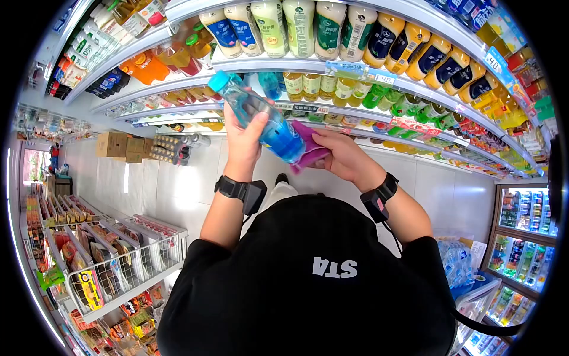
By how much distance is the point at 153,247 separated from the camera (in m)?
1.037

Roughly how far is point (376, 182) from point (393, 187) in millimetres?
39

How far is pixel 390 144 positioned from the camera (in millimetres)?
1109

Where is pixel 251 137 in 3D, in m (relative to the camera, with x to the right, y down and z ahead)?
(-0.054, -0.066, 0.280)

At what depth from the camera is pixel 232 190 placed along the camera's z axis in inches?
13.09

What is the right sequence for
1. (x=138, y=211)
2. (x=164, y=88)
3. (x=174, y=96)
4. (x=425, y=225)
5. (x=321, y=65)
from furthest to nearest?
(x=138, y=211) > (x=174, y=96) > (x=164, y=88) > (x=321, y=65) > (x=425, y=225)

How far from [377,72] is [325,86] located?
8.25 inches

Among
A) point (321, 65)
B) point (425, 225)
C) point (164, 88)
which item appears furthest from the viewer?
point (164, 88)

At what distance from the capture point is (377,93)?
49.8 centimetres

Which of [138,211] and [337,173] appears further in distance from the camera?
[138,211]

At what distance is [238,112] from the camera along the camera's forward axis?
0.265m

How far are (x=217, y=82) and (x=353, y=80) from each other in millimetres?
431

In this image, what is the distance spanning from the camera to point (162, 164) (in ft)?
4.905

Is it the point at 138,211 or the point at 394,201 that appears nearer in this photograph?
the point at 394,201

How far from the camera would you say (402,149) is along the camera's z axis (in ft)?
3.627

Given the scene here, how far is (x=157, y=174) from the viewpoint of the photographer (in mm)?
1496

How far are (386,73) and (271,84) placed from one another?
0.383 metres

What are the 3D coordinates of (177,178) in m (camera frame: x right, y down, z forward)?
(-1.013, -0.009, 1.497)

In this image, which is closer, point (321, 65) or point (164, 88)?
point (321, 65)

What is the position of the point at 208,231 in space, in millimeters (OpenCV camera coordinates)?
(-160, 110, 347)

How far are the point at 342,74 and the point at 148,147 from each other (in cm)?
160.2

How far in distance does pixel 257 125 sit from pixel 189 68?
1.416ft

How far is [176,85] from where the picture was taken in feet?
1.835
